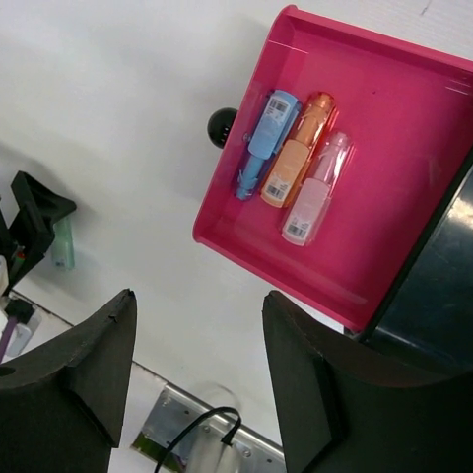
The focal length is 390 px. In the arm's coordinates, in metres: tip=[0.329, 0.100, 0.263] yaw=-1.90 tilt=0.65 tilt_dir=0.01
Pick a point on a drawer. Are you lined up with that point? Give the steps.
Drawer: at (417, 128)
Going straight down, the gripper lands at: (253, 218)
Gap right in the picture ≈ 0.107 m
Gap up in the picture ≈ 0.067 m
Picture right, in the arm's axes = (cos(yaw), sin(yaw)) = (cos(-1.90), sin(-1.90)) = (-0.323, -0.946)
Picture up, in the arm's axes = (-sin(yaw), cos(yaw)) = (0.946, -0.323)
Move = gap right × picture right + gap up × picture up = 0.107 × (-0.323, -0.946) + 0.067 × (0.946, -0.323) = (0.029, -0.123) m
Target = tip + move = (0.329, 0.100) + (0.029, -0.123) = (0.358, -0.023) m
Distance to move = √(0.029² + (-0.123)²) = 0.126 m
Lined up (within 0.02 m)? 0.126 ≥ 0.02, so no
